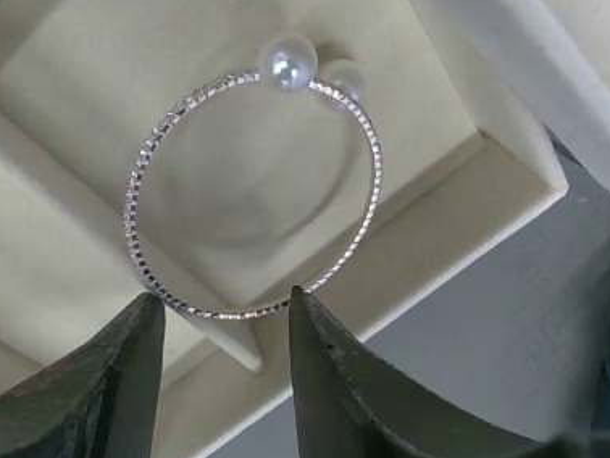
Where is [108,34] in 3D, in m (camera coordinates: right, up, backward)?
(-0.039, 0.039, -0.122)

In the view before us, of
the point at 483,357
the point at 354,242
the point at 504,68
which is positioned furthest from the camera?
the point at 483,357

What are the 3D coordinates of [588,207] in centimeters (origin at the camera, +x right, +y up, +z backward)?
(9.0, 0.7, -21.1)

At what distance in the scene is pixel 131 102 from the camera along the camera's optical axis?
13.1cm

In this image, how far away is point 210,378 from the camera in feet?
0.553

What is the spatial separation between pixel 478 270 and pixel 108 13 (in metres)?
0.139

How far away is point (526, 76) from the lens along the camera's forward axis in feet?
0.332

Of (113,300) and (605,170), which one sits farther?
(113,300)

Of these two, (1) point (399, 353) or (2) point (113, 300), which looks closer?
(2) point (113, 300)

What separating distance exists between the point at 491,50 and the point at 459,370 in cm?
15.5

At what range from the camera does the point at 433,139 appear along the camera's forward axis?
6.34 inches

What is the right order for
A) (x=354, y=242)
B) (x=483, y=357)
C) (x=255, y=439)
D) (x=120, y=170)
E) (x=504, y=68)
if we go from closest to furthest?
1. (x=504, y=68)
2. (x=120, y=170)
3. (x=354, y=242)
4. (x=255, y=439)
5. (x=483, y=357)

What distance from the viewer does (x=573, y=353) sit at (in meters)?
0.257

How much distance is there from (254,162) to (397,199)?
0.131 feet

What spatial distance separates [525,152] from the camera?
5.90 inches

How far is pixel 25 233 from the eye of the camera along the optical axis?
137 mm

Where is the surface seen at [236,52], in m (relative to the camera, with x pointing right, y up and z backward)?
(-0.015, 0.038, -0.135)

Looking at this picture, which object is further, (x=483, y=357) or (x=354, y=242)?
(x=483, y=357)

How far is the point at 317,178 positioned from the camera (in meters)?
0.160

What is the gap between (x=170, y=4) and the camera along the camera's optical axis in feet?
0.405

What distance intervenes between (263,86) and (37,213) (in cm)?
5.8

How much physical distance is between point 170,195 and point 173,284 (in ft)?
0.069
